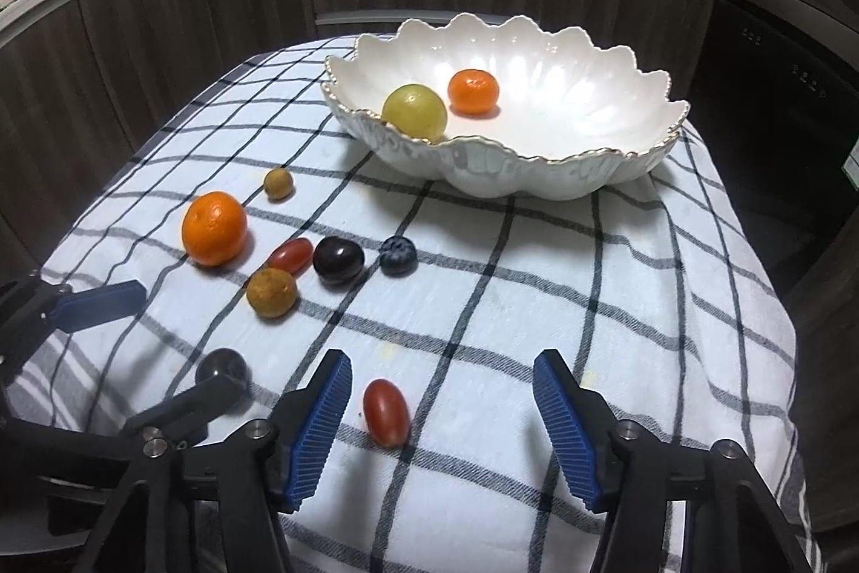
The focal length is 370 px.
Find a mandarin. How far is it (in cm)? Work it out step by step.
Position in the image: (473, 92)
Edge pixels: (447, 90), (499, 96)
Apparent size = √((499 - 447)² + (96 - 90)²) = 52 px
Real size ≈ 4.4 cm
Depth = focal length × real size / apparent size = 370 × 4.4 / 52 = 31.3 cm
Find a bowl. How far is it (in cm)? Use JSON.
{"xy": [559, 173], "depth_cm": 18.1}
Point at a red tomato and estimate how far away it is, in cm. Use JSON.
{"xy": [386, 412], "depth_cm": 14.0}
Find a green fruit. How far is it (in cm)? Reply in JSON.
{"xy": [415, 111], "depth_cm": 24.3}
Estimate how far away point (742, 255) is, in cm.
20.6
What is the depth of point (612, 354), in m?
0.170
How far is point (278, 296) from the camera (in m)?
0.176
